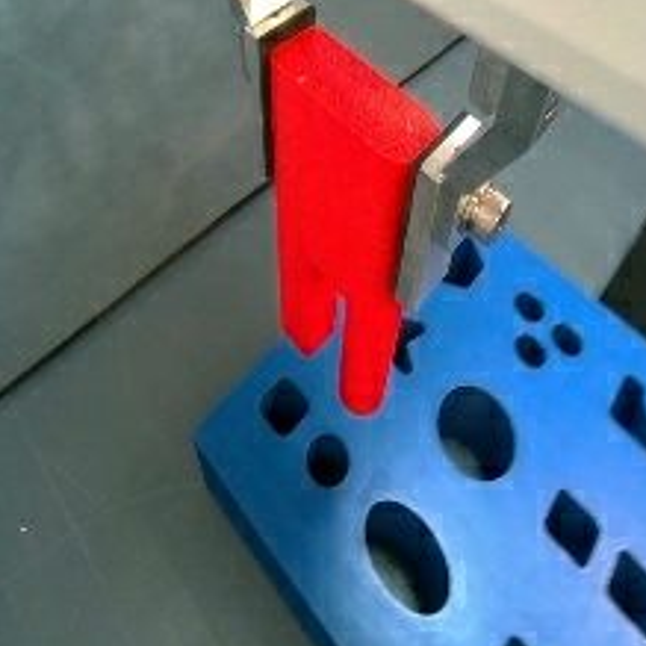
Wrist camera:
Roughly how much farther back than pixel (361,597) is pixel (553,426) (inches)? ~1.8 in
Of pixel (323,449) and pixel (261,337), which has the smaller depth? Pixel (323,449)
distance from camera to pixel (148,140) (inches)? ~13.4 in
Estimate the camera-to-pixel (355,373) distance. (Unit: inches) ~6.7 in
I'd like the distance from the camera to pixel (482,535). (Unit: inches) ~9.0 in
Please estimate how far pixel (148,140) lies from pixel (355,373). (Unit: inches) ~9.8 in
